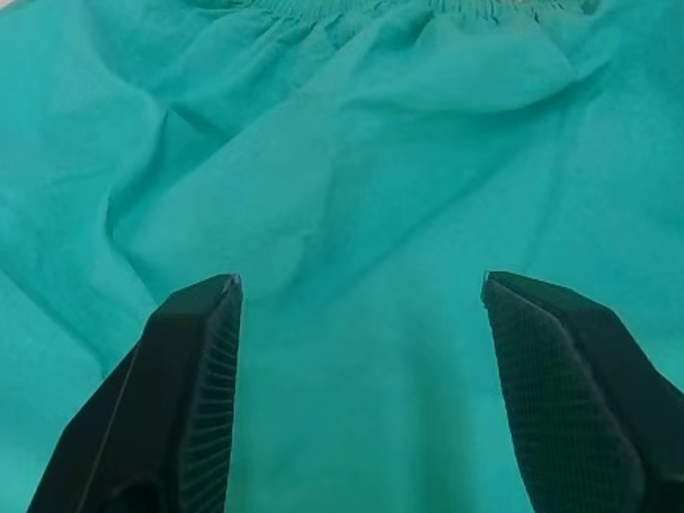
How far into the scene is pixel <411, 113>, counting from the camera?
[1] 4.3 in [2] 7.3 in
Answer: [2]
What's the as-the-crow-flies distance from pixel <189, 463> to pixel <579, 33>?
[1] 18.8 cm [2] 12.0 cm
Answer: [1]
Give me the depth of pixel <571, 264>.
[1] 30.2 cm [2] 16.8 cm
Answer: [2]
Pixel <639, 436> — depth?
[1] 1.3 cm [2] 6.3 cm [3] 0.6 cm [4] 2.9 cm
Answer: [2]
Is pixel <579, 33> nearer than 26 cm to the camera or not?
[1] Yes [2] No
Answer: [1]
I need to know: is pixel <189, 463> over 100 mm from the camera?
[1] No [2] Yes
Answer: [1]
